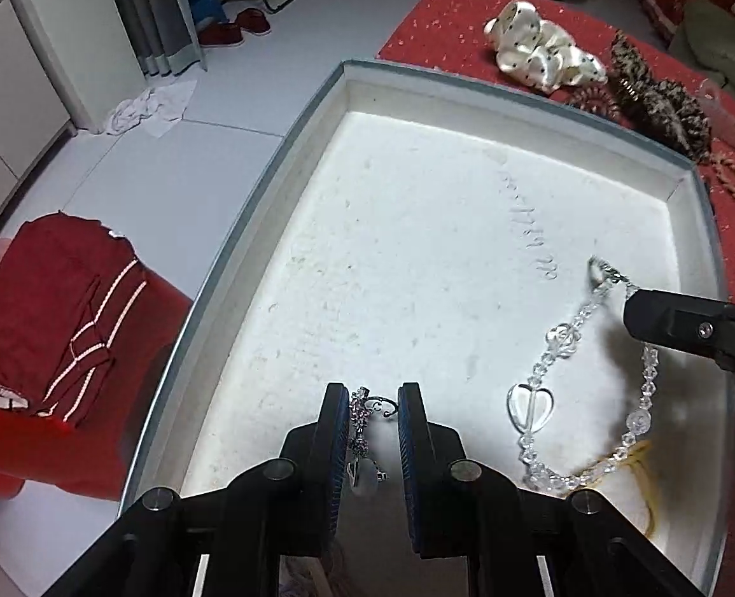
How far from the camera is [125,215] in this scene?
2.917 feet

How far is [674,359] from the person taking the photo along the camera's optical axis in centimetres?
14.1

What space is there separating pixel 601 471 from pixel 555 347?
0.181 ft

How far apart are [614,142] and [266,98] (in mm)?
1135

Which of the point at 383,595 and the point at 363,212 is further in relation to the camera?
the point at 363,212

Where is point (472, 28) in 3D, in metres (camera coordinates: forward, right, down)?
(0.268, 0.088, -0.229)

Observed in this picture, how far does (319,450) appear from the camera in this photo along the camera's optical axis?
0.279 feet

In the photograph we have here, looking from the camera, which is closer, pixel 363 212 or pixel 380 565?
pixel 380 565

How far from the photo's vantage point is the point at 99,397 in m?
0.401

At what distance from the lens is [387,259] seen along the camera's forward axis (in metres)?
0.164

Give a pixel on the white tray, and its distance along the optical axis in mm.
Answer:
(306, 126), 164 mm

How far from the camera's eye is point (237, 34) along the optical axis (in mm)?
1218

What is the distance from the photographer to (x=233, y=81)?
1114 mm

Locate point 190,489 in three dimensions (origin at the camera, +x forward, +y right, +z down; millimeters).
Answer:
(125, -67, 72)

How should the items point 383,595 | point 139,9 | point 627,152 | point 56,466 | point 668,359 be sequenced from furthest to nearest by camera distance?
point 139,9, point 56,466, point 627,152, point 668,359, point 383,595

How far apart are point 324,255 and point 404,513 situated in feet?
0.353

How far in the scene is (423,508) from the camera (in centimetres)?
6.9

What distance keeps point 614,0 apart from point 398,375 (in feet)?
10.231

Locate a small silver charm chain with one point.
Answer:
[360,413]
